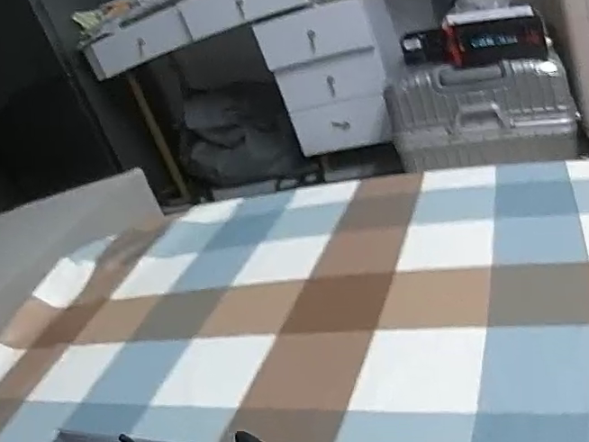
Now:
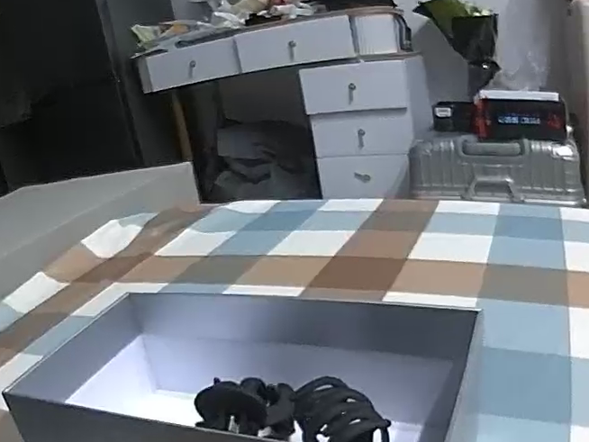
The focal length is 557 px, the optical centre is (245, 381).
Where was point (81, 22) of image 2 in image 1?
[19, 25]
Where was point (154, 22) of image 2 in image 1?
[95, 6]
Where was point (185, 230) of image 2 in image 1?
[142, 257]
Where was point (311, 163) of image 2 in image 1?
[284, 120]
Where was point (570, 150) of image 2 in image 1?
[554, 65]
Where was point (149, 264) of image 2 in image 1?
[107, 313]
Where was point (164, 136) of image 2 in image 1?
[129, 120]
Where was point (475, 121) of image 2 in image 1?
[447, 49]
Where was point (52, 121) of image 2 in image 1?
[13, 129]
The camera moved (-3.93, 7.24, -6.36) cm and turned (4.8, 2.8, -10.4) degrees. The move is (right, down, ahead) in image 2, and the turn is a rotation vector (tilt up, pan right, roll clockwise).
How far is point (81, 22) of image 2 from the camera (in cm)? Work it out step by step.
In image 1: (19, 25)
Lens distortion: too large to triangulate
Estimated depth ≈ 169.6 cm
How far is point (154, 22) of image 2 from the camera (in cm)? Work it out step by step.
In image 1: (95, 6)
Lens distortion: too large to triangulate
Estimated depth ≈ 190.3 cm
